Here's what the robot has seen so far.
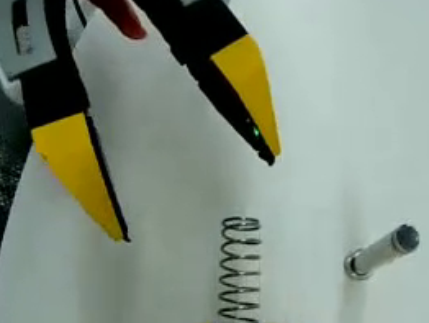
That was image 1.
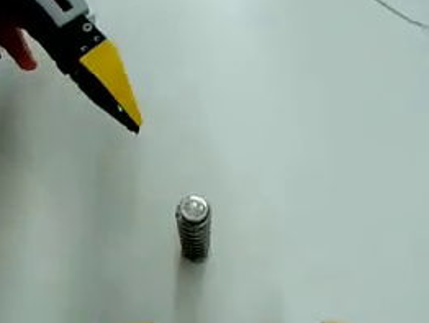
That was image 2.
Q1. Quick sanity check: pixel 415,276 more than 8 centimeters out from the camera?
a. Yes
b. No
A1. a

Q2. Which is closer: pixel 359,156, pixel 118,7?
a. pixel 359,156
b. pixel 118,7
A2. a

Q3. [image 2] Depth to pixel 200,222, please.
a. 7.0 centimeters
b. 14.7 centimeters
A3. b

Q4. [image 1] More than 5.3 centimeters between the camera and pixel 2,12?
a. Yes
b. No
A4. a

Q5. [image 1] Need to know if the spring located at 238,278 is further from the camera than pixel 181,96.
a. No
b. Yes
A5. a

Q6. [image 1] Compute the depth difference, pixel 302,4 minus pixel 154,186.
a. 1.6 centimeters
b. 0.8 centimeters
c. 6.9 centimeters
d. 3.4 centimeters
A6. c

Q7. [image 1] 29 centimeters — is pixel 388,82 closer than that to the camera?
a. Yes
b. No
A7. a

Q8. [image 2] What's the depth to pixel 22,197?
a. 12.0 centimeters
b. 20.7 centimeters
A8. b

